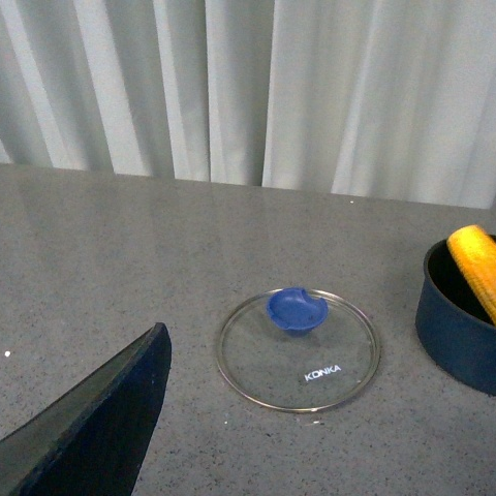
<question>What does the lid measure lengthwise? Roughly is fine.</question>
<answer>Probably 0.16 m.</answer>
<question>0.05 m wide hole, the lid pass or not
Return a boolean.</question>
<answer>False</answer>
